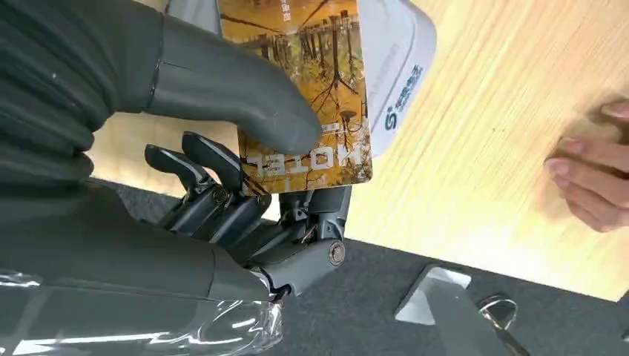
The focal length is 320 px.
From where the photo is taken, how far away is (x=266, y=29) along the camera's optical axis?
0.107 metres

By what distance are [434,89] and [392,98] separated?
0.132 feet

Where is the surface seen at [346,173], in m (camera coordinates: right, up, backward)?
(0.012, 0.003, -0.119)

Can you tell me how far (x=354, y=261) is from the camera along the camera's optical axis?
1260 millimetres

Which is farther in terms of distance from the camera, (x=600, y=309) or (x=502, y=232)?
(x=600, y=309)

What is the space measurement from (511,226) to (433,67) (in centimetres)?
18.2

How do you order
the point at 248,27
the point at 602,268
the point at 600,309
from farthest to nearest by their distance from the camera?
the point at 600,309 → the point at 602,268 → the point at 248,27

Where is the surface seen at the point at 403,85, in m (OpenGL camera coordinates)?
(0.045, 0.049, -0.163)

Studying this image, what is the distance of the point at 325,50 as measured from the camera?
0.108 m

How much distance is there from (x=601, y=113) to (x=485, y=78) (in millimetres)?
137

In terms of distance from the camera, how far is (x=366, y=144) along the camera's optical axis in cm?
11.6

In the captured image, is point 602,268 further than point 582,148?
Yes

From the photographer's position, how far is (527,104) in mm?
220

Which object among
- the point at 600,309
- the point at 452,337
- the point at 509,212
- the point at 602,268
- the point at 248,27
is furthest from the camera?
the point at 600,309

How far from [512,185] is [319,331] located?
131.4 centimetres

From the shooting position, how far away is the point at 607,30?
215mm

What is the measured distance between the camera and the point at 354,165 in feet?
0.387

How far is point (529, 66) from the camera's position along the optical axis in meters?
0.206

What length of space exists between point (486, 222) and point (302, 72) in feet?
0.748

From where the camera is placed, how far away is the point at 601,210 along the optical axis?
0.246m

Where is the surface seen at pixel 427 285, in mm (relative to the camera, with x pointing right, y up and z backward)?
(512, -480, -1455)

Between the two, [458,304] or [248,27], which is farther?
[458,304]

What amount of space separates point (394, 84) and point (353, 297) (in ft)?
4.333
